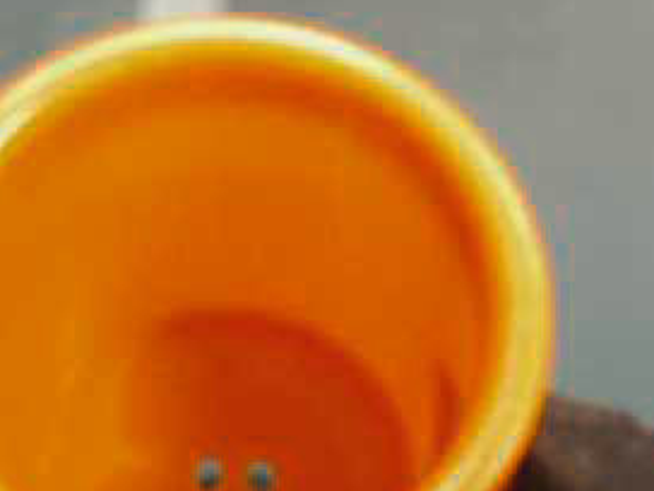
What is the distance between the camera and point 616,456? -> ~12.7 cm
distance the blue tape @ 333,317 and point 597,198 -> Can't see any blue tape
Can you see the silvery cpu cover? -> No
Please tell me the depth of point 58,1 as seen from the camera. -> ~23.8 cm
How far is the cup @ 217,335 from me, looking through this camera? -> ~16.1 cm
